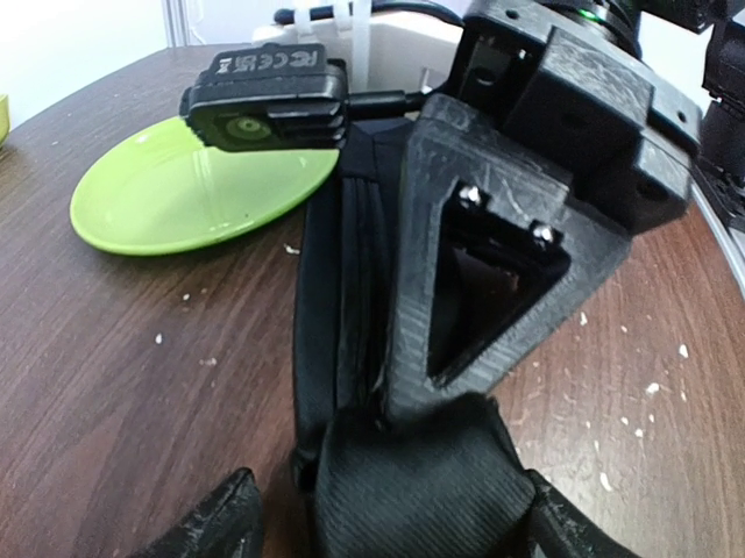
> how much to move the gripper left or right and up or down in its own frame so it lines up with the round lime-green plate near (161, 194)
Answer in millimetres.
left 125 millimetres, up 57 millimetres
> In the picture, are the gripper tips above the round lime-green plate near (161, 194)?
no
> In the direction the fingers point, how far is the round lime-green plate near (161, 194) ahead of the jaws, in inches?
5 inches
